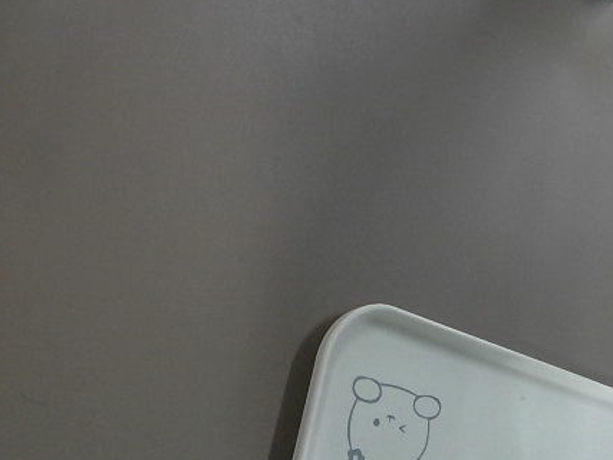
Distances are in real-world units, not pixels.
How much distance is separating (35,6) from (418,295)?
0.230 meters

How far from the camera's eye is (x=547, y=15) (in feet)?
1.440

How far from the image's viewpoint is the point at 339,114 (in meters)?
0.341

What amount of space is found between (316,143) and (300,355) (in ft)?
0.341

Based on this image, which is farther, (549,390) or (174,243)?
(549,390)

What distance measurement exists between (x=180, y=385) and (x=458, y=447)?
167 mm

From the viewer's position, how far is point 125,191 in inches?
10.92

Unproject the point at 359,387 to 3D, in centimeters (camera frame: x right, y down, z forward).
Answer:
(2.6, 7.8, 33.2)

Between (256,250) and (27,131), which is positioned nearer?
(27,131)

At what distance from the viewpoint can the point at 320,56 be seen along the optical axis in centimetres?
33.8

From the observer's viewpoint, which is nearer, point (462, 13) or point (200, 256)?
point (200, 256)

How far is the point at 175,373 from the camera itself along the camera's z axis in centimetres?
28.3

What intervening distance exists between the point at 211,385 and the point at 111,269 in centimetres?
6.8

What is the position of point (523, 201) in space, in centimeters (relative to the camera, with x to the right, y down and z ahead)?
(13.2, -1.7, 41.1)

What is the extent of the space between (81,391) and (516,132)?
29.1 centimetres

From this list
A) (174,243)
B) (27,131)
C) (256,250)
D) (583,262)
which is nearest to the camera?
(27,131)

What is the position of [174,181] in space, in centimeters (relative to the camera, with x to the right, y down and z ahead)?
(-5.8, -2.1, 28.9)

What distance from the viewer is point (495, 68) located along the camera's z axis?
408 mm

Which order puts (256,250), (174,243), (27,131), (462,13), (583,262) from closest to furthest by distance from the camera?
(27,131)
(174,243)
(256,250)
(462,13)
(583,262)

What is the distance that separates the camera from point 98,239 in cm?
26.9

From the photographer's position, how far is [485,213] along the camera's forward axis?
0.393 meters

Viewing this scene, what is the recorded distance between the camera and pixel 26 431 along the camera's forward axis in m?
0.249

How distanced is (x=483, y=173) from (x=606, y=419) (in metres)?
0.183
